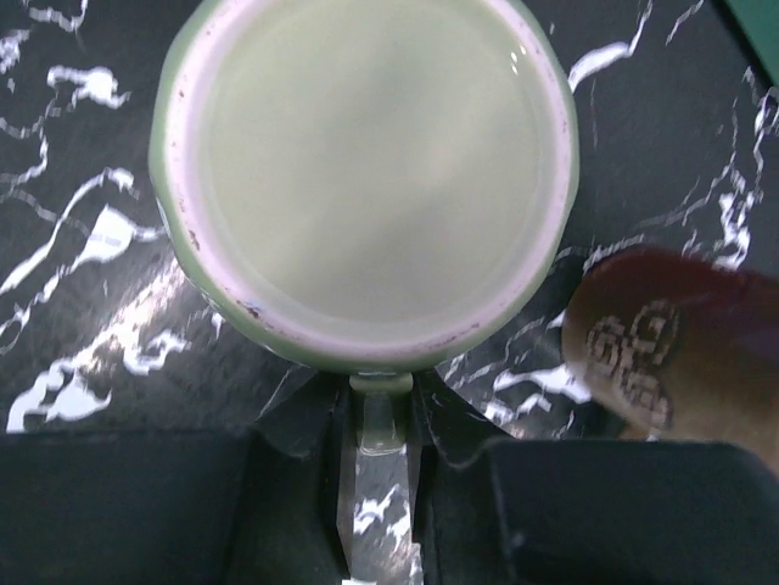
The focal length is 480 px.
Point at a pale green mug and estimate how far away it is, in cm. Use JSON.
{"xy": [371, 171], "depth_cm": 8.7}
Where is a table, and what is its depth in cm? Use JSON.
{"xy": [73, 159], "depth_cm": 15.6}
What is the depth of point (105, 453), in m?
0.03
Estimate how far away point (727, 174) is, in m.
0.19
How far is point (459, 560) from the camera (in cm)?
6.3
